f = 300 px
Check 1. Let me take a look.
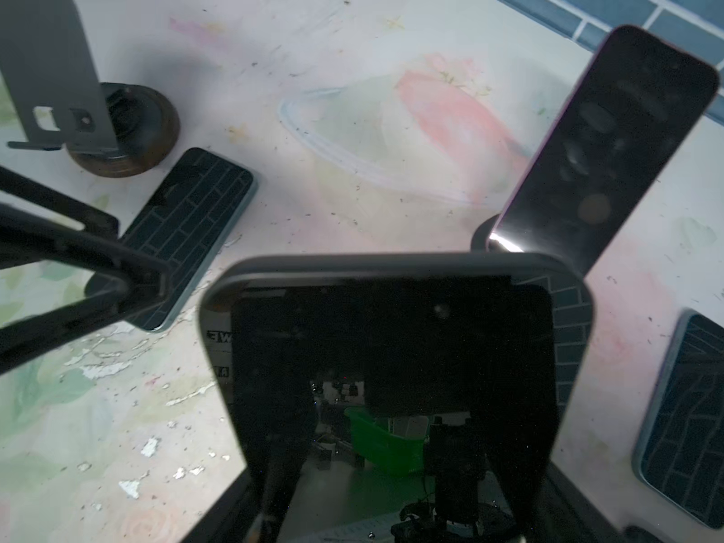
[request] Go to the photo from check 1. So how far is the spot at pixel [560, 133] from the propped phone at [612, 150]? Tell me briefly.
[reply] Roughly 3cm in a straight line.
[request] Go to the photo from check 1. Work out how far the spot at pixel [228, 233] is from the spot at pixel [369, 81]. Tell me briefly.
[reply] Best guess: 21cm.
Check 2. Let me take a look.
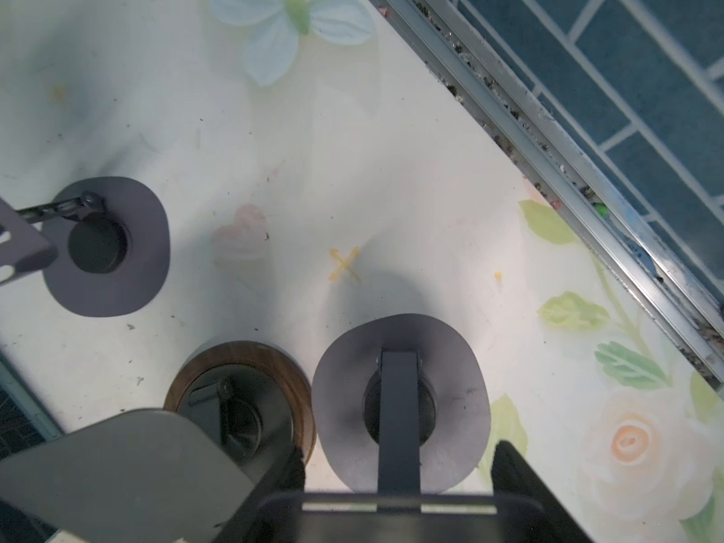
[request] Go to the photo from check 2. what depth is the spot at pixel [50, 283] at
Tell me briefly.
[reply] Close to 22cm.
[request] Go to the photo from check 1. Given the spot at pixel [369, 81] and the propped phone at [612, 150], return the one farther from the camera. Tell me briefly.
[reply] The spot at pixel [369, 81].
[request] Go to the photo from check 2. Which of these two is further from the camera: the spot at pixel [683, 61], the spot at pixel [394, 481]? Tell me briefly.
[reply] The spot at pixel [683, 61] sits farther back.
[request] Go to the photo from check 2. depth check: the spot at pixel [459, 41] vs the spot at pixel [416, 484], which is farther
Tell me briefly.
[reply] Farther: the spot at pixel [459, 41]
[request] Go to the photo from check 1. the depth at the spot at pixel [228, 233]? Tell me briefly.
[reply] Roughly 28cm from the viewpoint.
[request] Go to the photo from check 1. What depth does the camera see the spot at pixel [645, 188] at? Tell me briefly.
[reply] 18cm.
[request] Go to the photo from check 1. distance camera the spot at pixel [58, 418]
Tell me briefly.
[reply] Estimated at 24cm.
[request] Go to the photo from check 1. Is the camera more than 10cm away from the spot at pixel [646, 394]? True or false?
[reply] true
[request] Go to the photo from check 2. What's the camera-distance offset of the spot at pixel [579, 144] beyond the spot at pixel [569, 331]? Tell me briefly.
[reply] Something like 5cm.
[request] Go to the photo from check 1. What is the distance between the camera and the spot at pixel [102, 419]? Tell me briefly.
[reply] Maybe 24cm.
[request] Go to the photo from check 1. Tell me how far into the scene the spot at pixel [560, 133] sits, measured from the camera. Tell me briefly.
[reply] Around 19cm.
